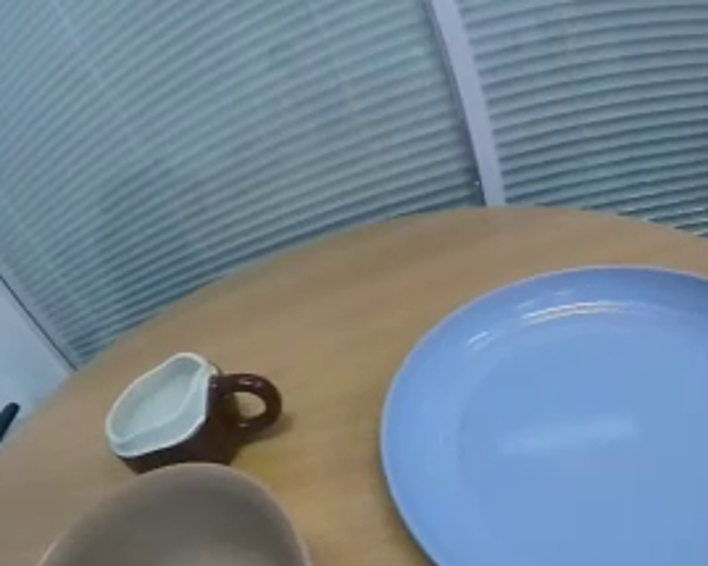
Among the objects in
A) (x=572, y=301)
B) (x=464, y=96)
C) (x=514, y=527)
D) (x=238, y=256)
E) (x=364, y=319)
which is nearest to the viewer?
(x=514, y=527)

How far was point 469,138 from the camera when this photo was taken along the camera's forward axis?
60.8cm

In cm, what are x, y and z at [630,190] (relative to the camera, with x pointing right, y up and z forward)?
(46.0, 17.1, 61.6)

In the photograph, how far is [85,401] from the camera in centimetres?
45.8

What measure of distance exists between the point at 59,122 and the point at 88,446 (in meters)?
0.62

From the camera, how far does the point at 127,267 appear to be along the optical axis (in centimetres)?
77.3

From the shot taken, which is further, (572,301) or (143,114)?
(143,114)

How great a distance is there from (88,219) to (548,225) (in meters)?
0.81

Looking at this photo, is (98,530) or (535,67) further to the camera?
(535,67)

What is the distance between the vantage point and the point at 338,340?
35.9 centimetres

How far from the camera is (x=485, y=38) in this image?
21.40 inches

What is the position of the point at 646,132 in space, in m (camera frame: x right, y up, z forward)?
(0.461, 0.257, 0.570)

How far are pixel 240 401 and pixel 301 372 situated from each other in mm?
59

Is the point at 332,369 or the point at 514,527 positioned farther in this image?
the point at 332,369

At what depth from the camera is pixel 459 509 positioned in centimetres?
16.8

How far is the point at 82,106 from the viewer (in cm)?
62.1

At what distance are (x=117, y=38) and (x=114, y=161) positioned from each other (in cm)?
21.6

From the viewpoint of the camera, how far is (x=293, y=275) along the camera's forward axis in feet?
1.80

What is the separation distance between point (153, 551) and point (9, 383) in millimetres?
1252

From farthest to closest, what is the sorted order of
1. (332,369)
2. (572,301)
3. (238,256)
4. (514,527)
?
1. (238,256)
2. (332,369)
3. (572,301)
4. (514,527)

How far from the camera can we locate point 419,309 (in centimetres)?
36.0

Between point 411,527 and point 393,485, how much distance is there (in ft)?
0.08

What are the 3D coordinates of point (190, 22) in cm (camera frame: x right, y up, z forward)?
(-24.0, 41.6, 56.2)
